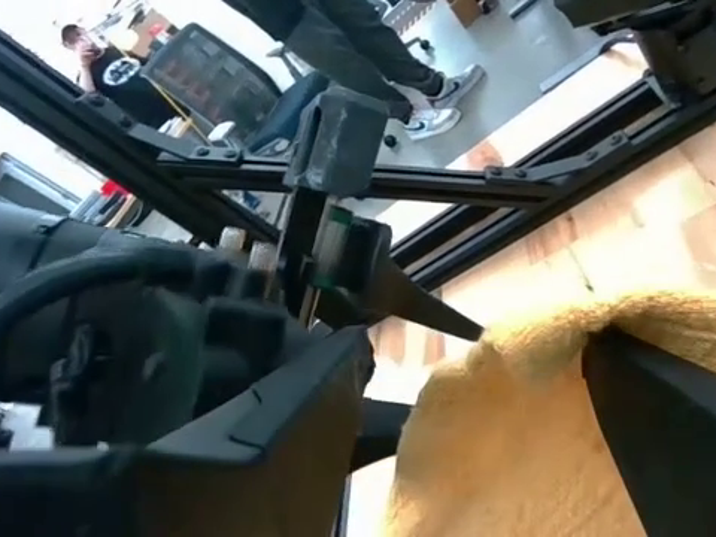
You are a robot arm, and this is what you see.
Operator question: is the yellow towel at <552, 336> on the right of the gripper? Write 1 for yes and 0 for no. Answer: 1
